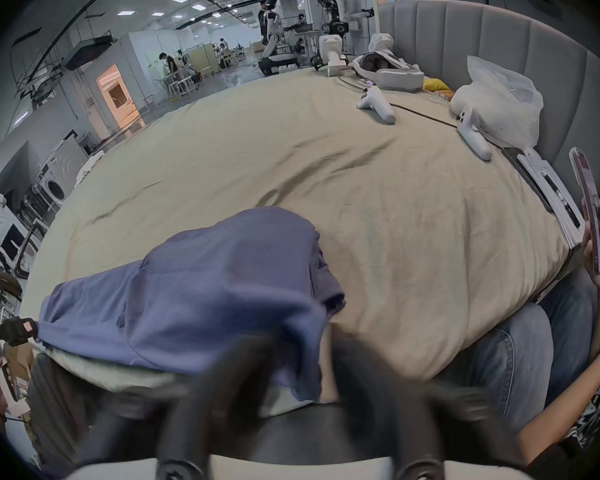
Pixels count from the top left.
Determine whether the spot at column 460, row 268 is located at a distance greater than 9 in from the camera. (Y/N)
N
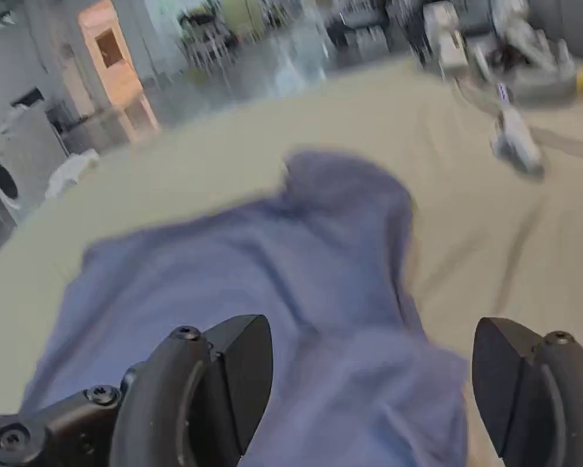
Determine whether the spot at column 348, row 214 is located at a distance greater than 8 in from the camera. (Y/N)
Y
